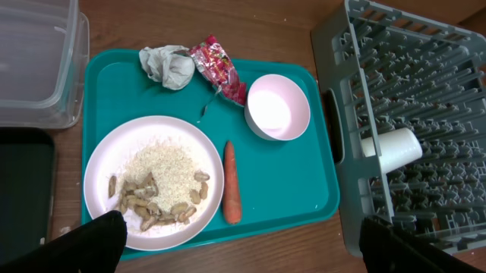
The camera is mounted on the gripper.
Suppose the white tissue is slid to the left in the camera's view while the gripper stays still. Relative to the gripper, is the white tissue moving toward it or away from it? away from it
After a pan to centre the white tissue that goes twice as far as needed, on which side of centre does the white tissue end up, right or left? right
